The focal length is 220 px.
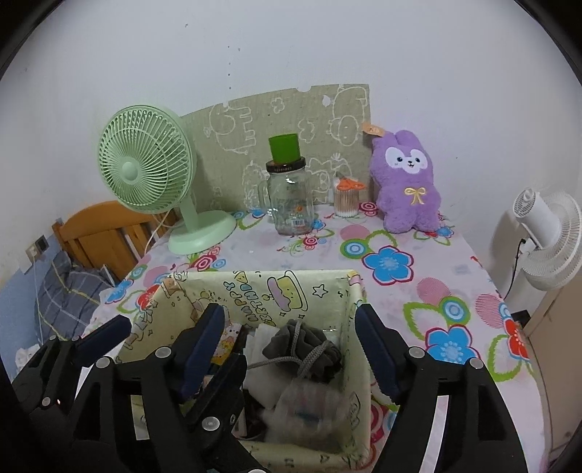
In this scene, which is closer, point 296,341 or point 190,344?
point 190,344

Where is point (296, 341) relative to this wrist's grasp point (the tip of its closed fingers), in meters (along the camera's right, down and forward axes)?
(0.004, 0.033, 0.030)

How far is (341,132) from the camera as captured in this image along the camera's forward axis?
0.436 meters

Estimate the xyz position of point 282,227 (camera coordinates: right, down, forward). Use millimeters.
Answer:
(-14, -42, 428)

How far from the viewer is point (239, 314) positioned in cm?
22.7

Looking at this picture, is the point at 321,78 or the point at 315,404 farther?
the point at 321,78

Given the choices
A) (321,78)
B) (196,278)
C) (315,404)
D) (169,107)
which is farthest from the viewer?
(169,107)

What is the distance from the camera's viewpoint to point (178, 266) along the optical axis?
40.8cm

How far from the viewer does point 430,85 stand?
324 mm

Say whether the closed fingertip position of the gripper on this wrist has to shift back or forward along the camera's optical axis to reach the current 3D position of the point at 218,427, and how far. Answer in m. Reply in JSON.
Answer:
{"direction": "back", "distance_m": 0.072}

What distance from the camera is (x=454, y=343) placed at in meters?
0.191

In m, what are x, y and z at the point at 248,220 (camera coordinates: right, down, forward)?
(-0.097, -0.069, 0.521)

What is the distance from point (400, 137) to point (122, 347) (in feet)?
1.823

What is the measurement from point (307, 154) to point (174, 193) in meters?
0.299

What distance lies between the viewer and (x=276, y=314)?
21.9 cm

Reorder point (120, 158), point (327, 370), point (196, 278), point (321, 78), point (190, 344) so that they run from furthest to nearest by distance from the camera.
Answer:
point (321, 78) → point (120, 158) → point (196, 278) → point (327, 370) → point (190, 344)

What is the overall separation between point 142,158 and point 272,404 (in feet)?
1.229

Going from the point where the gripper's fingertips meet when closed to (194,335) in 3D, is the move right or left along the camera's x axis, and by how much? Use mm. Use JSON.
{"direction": "left", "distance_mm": 41}

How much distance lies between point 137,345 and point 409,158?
494 mm

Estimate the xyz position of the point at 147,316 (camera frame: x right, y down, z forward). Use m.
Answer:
(-0.135, 0.064, 0.176)

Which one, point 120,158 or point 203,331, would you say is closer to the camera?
point 203,331

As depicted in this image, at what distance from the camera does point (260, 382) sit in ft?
0.511

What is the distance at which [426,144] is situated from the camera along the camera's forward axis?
41.0 cm

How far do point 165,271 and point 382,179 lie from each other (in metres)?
0.465

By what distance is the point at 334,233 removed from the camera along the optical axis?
0.417m

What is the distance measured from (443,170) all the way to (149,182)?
632 millimetres

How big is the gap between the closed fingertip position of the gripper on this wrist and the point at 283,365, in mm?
61
